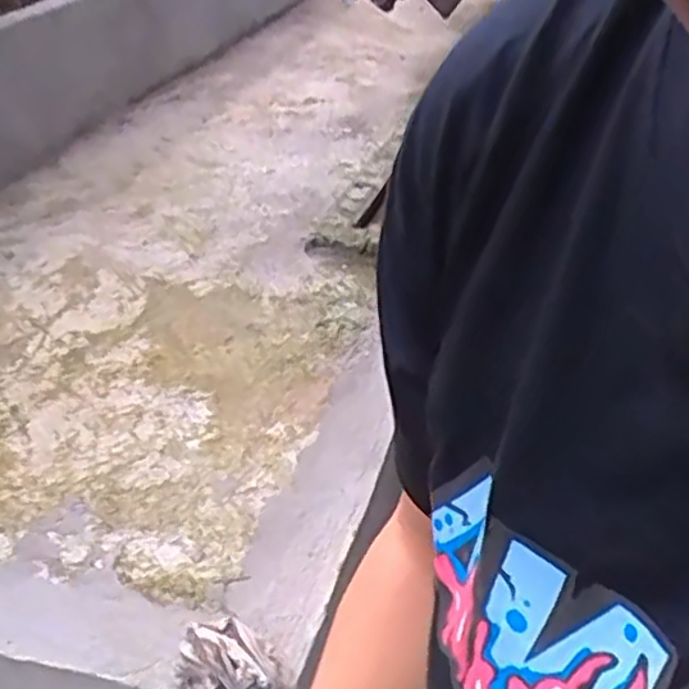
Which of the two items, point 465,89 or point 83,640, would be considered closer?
point 465,89

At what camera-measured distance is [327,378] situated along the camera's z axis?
146.3 cm

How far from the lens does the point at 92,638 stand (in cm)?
100.1

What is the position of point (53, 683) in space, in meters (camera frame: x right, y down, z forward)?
(-0.362, 0.421, 0.984)

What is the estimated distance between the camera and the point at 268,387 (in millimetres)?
1449

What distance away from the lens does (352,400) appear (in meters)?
1.393

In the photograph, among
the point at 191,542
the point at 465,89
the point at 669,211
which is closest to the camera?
the point at 669,211

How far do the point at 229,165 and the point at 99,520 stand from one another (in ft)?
4.381

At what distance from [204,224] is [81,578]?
1073 millimetres

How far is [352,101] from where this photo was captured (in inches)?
110.06

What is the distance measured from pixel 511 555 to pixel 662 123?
12.9 centimetres

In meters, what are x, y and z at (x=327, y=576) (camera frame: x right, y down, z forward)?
(-0.023, 0.311, 1.067)

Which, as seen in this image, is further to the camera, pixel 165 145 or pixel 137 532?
pixel 165 145

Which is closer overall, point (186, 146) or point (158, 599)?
point (158, 599)

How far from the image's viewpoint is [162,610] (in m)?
1.039

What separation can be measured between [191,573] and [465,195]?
92.3 cm

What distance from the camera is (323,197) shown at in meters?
2.064

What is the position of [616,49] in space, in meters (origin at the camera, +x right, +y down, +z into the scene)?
(0.077, -0.084, 0.228)

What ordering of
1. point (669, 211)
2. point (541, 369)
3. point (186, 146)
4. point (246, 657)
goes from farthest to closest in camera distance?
point (186, 146), point (246, 657), point (541, 369), point (669, 211)

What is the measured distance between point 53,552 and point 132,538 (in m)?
0.110

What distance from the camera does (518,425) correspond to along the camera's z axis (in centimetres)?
23.8

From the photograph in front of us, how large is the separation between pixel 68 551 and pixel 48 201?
1277mm

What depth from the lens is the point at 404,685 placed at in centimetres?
44.2
